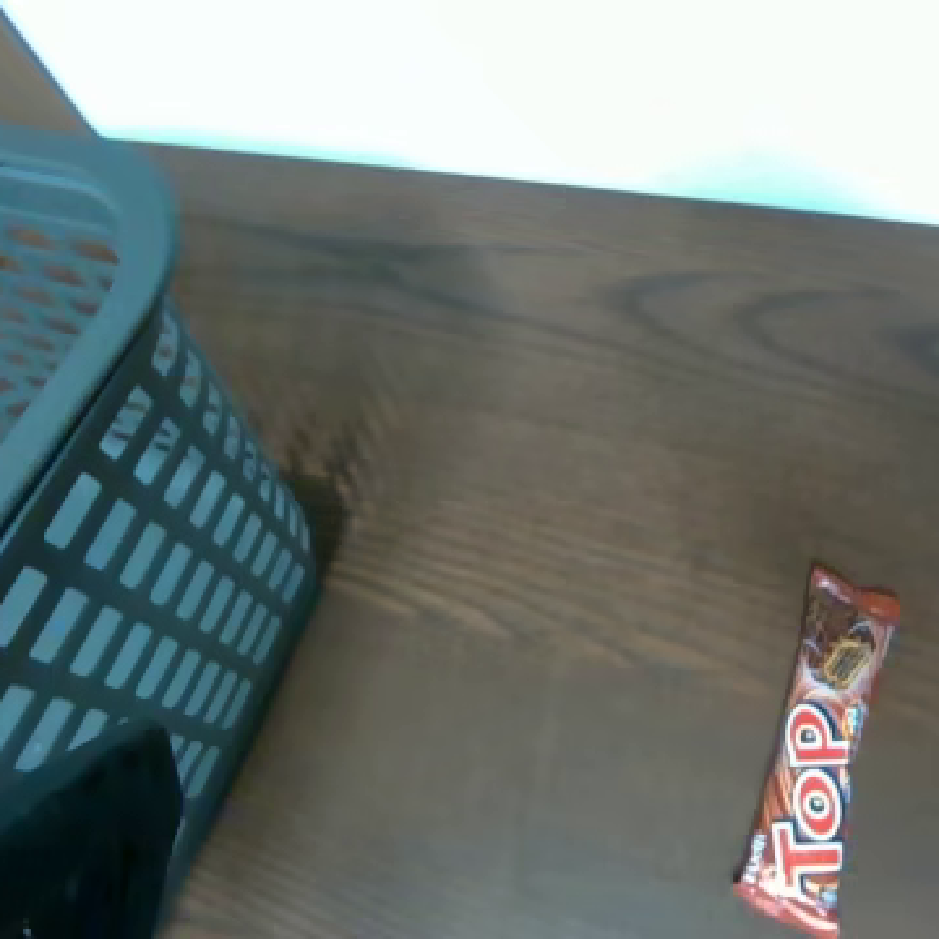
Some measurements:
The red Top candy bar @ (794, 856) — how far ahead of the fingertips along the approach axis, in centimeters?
21.7 centimeters
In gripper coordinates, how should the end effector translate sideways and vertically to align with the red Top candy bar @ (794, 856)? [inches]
4.3 inches to the right and 11.0 inches down
